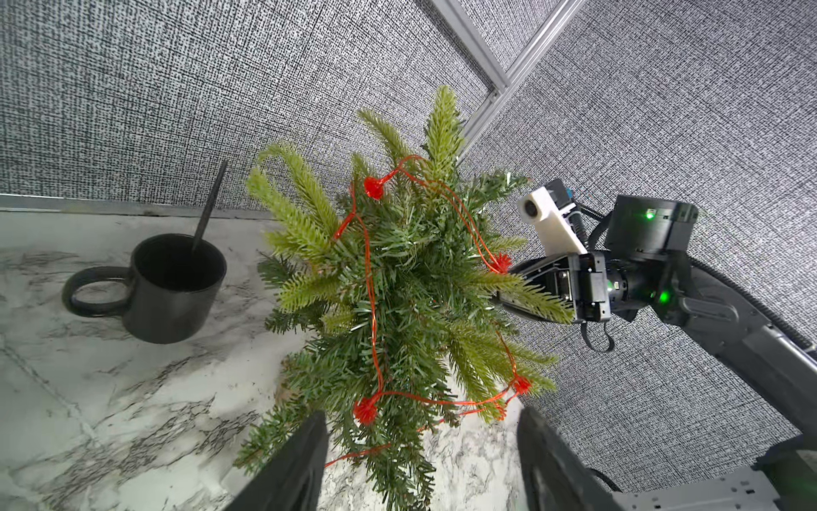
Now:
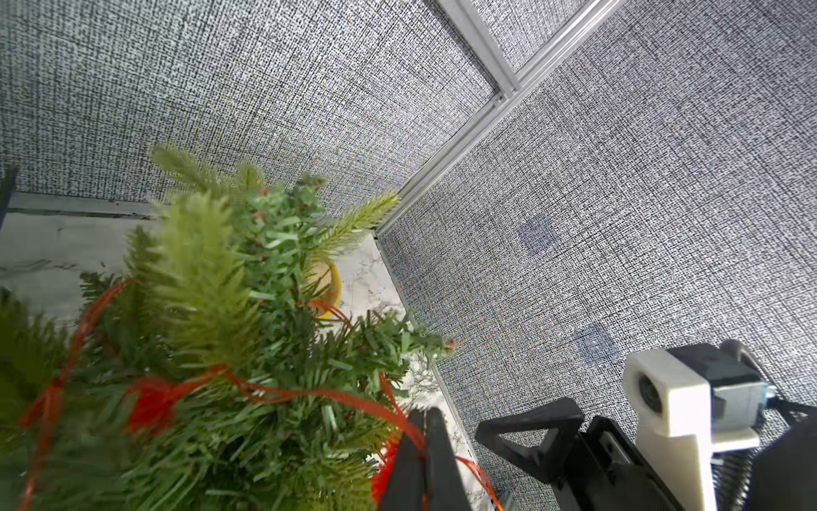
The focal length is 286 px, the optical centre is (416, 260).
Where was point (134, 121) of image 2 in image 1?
[245, 142]
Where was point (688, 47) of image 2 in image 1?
[635, 32]
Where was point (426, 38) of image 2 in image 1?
[438, 55]
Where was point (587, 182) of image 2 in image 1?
[576, 147]
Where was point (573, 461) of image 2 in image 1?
moved
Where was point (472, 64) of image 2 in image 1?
[472, 70]
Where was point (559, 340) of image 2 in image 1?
hidden
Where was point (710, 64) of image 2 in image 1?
[654, 41]
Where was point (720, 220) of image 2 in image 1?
[684, 154]
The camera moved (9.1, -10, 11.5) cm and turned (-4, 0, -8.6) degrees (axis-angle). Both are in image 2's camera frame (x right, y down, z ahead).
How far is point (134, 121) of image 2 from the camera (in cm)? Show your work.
Match in image 1: (245, 142)
Lens distortion: small, but non-square pixels can throw off triangulation
Depth ≈ 34.7 cm
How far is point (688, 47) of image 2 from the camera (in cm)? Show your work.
Match in image 1: (635, 32)
Lens distortion: small, but non-square pixels can throw off triangulation
Depth ≈ 47.0 cm
